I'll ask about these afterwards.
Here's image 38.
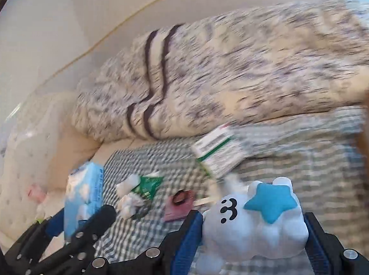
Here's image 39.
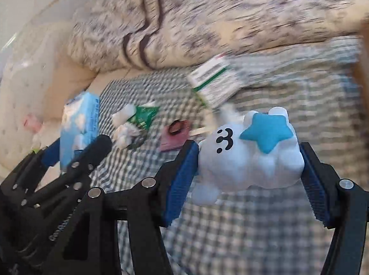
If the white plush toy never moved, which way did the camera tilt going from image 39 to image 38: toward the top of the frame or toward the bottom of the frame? toward the top of the frame
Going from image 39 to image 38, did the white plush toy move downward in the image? yes
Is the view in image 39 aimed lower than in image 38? yes
